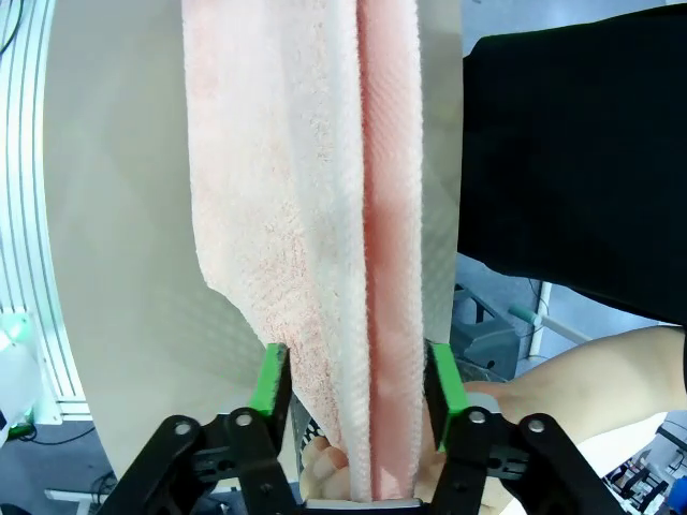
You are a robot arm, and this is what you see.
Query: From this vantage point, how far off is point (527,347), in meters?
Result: approximately 1.916 m
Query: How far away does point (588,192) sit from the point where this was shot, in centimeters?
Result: approximately 37.4 cm
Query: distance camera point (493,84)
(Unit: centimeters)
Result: approximately 50.8 cm
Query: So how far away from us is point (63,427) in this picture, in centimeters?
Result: approximately 131.7 cm
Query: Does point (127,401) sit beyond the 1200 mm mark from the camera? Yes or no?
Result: no
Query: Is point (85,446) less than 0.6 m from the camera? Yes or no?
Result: no
